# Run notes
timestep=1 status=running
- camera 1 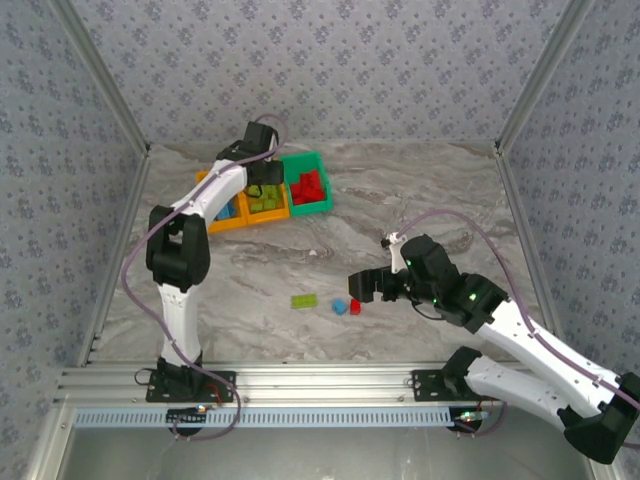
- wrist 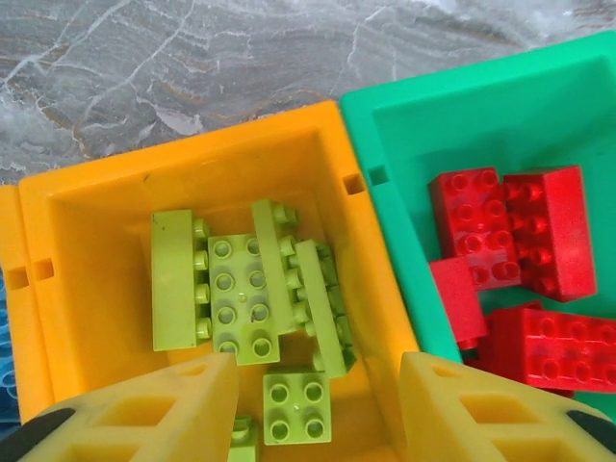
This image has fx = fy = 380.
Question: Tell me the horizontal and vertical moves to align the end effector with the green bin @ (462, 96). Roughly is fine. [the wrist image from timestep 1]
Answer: 6 cm to the right and 6 cm up in the end effector's frame.

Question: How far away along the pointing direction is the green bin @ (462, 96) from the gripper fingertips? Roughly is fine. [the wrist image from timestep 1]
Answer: I'd say 9 cm.

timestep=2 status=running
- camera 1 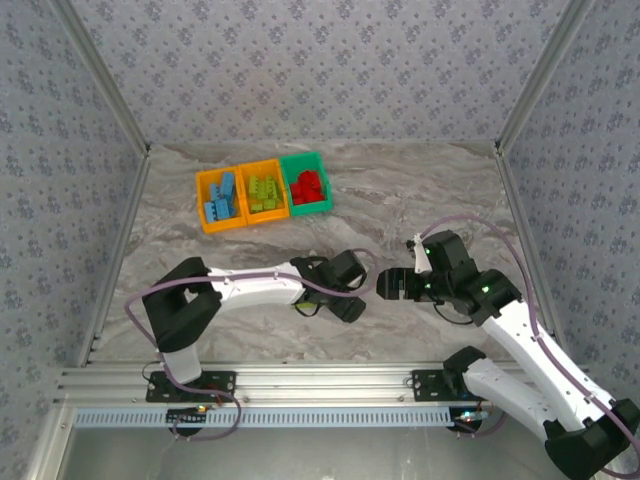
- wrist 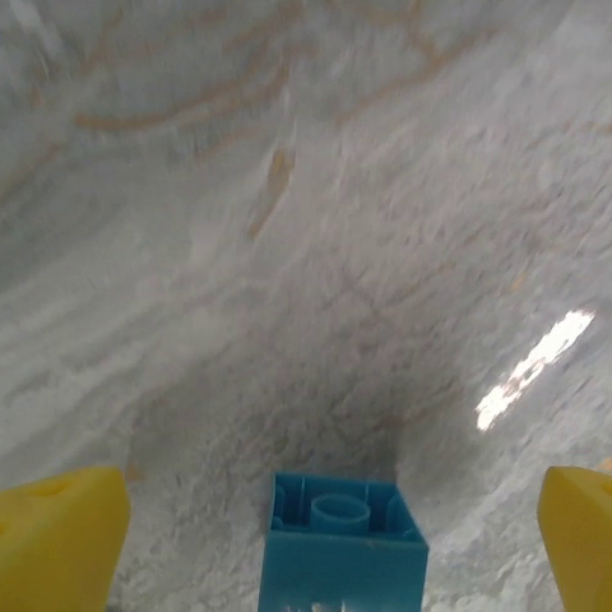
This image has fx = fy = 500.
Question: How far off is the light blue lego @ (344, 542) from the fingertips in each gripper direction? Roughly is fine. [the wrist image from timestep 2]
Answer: 0 cm to the right, 1 cm down and 0 cm back to reach the light blue lego @ (344, 542).

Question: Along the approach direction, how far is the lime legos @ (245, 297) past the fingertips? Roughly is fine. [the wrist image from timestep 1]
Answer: I'd say 8 cm.

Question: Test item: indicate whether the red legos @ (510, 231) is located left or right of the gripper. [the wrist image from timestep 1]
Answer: Easy: right.

